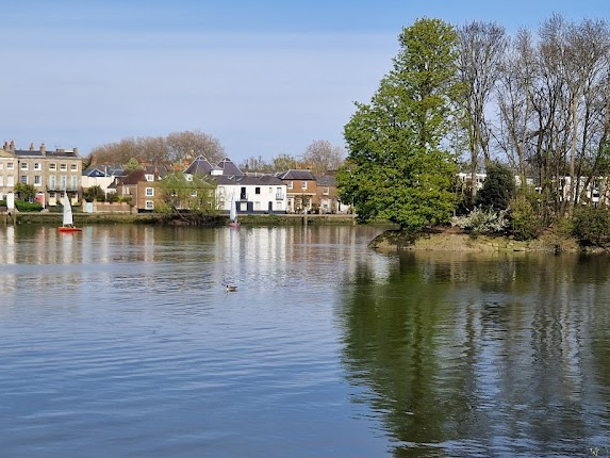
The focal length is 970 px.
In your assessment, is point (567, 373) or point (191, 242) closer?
point (567, 373)

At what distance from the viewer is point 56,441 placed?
1478cm

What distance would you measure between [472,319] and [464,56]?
150ft

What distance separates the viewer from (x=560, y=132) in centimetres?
7107

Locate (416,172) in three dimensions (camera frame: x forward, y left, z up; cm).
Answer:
(6615, -755, 385)

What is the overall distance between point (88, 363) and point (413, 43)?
50018 millimetres

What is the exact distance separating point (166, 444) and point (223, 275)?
30.8m

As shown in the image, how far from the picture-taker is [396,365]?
2161 cm

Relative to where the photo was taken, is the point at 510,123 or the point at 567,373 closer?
the point at 567,373

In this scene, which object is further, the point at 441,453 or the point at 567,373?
the point at 567,373

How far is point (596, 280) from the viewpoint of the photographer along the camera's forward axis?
44060 mm

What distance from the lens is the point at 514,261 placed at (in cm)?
5635

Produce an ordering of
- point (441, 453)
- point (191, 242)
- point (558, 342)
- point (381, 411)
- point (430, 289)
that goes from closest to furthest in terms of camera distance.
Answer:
1. point (441, 453)
2. point (381, 411)
3. point (558, 342)
4. point (430, 289)
5. point (191, 242)

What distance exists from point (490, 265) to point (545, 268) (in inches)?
125

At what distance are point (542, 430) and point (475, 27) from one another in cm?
6040

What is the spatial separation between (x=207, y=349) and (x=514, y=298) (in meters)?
15.8

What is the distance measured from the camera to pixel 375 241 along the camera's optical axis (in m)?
71.9

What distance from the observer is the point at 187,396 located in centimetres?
1810

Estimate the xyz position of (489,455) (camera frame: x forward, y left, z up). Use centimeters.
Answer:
(1445, -271, -334)

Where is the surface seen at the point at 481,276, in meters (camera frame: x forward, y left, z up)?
(45.48, -8.19, -2.20)

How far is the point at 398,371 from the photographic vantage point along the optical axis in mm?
20964

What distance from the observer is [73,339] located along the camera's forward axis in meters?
24.8

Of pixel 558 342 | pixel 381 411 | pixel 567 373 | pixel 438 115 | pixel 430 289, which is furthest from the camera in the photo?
pixel 438 115
